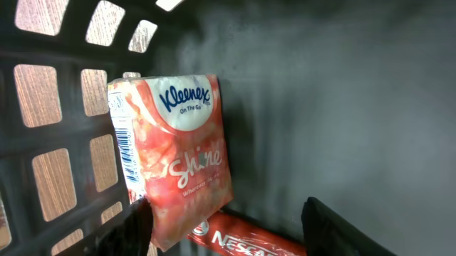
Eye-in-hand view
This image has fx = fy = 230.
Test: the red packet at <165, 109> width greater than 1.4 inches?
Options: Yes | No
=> Yes
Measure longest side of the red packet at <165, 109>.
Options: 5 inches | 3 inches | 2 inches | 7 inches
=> 3 inches
